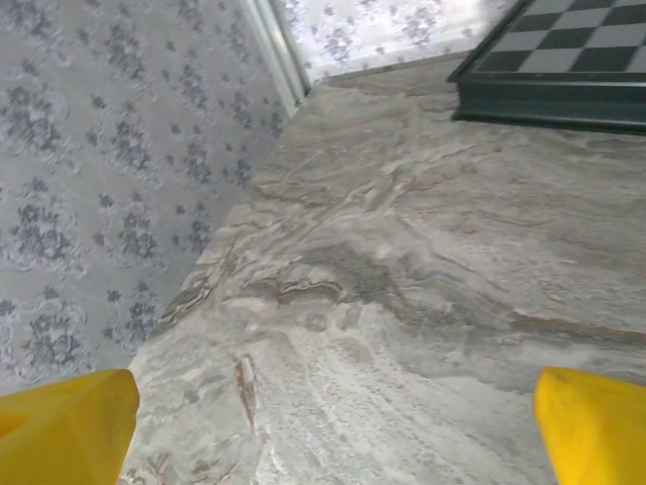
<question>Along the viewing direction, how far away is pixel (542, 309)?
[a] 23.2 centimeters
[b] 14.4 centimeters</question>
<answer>[a]</answer>
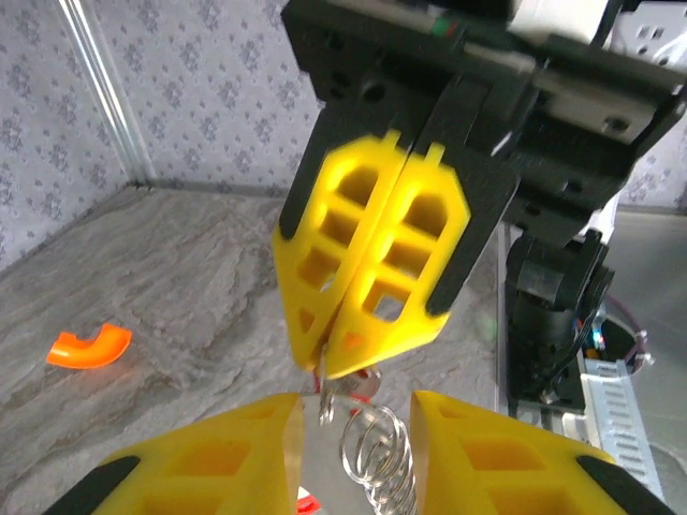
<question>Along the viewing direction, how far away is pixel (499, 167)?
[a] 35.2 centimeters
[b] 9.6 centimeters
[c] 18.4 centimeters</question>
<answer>[b]</answer>
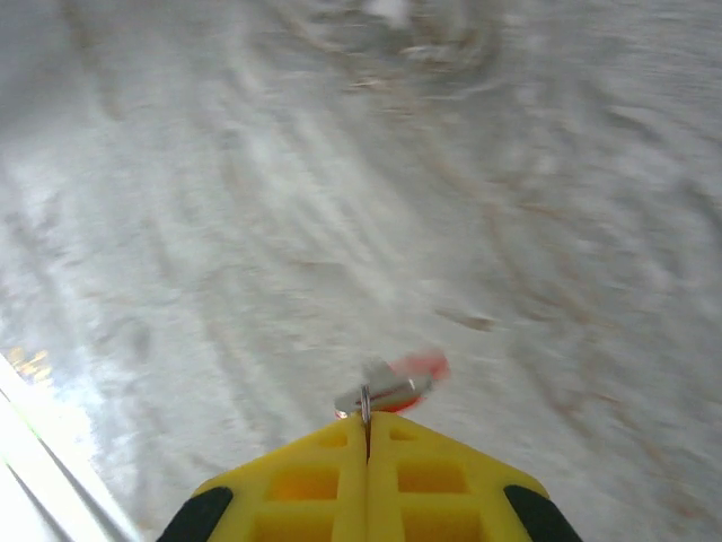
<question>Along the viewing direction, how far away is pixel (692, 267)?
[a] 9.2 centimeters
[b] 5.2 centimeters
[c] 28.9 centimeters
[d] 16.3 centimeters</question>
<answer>[d]</answer>
